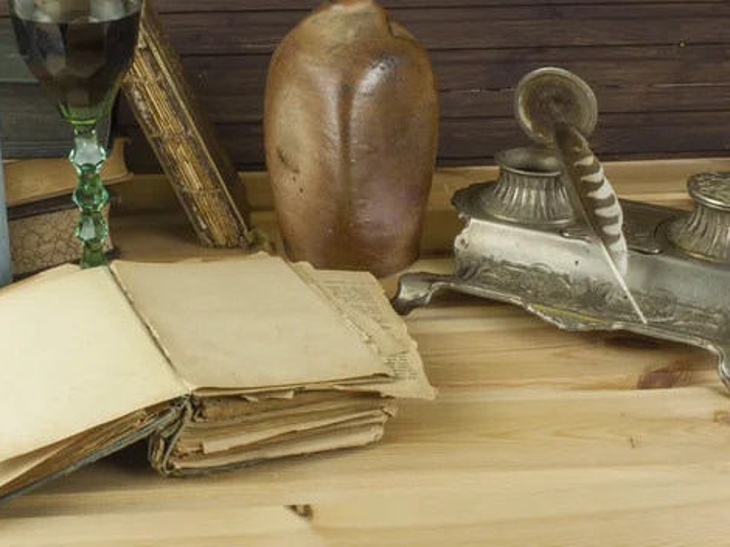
true width of the quill pen: 2.5cm
lens-to-open book distance: 99.9cm
the brown stoneware bottle at pixel 351,132–the wine glass at pixel 78,53 distance: 19.2cm
